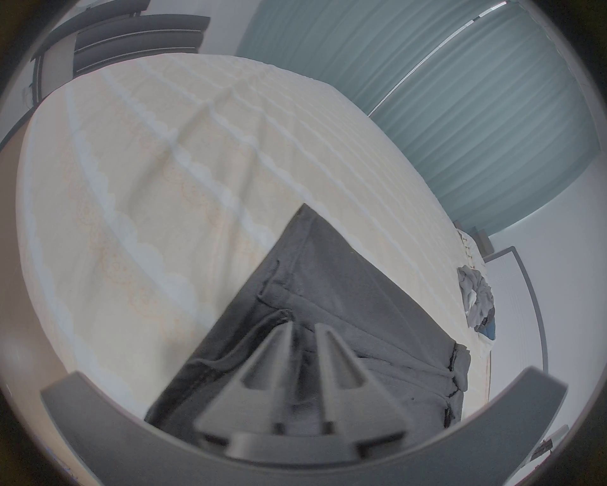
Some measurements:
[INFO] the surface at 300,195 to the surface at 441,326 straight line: 37.8 cm
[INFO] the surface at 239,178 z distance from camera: 14.5 cm
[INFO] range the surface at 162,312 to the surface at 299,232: 12.3 cm
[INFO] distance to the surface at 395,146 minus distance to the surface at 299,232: 73.0 cm
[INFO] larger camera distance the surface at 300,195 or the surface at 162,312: the surface at 300,195
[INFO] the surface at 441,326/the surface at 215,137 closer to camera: the surface at 215,137
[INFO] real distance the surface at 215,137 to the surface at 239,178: 6.6 cm
